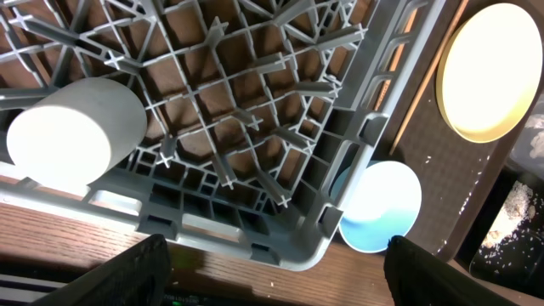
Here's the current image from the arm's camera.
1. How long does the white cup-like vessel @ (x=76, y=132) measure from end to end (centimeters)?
10.2 cm
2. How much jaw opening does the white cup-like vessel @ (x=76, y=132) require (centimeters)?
6.2 cm
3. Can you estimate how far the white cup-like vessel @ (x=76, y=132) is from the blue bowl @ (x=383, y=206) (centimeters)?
35.6 cm
